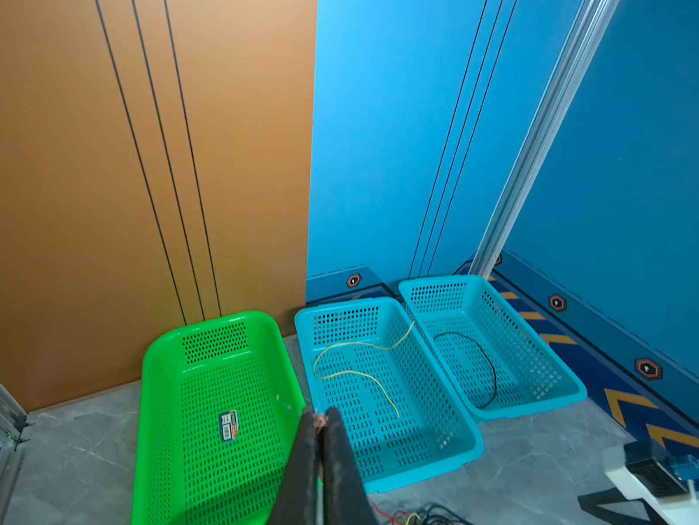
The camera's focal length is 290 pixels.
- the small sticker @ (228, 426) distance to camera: 55.1 cm
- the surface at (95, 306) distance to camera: 49.1 cm
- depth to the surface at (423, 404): 63.2 cm
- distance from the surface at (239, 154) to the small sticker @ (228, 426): 47.4 cm
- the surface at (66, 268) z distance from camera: 43.8 cm
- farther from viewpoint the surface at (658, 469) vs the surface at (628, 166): The surface at (628, 166)
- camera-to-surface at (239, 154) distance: 47.5 cm
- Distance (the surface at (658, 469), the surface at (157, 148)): 65.9 cm
